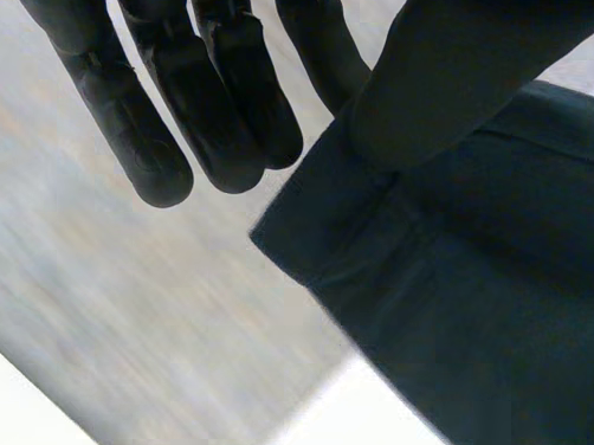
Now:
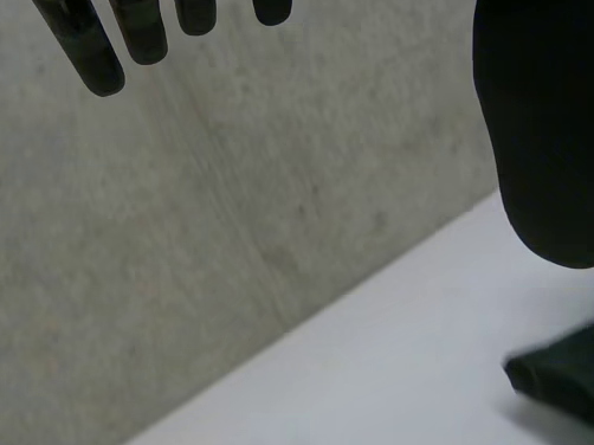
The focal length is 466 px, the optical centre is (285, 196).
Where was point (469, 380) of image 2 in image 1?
out of view
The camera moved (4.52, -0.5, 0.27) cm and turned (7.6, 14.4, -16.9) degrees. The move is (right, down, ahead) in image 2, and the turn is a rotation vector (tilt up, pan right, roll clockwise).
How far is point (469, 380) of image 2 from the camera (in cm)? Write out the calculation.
Match in image 1: out of view, so can't triangulate
Depth by eye ≈ 38.4 cm
